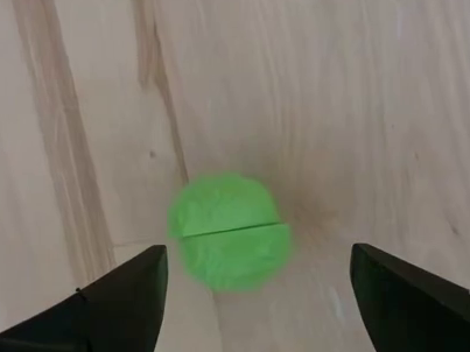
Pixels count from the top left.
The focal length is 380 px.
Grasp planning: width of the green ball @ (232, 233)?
Close to 0.042 metres.
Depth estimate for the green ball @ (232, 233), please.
The camera is 0.146 metres from the green ball @ (232, 233).
